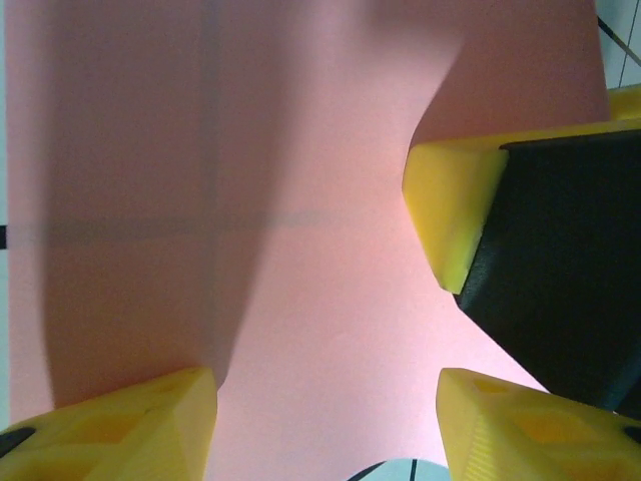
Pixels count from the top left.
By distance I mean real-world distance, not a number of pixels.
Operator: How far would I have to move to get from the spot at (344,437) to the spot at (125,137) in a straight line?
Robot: 11.6 centimetres
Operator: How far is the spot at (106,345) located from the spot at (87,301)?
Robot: 1.0 centimetres
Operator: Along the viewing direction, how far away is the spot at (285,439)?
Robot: 11.8 centimetres
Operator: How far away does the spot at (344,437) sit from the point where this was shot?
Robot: 13.6 centimetres
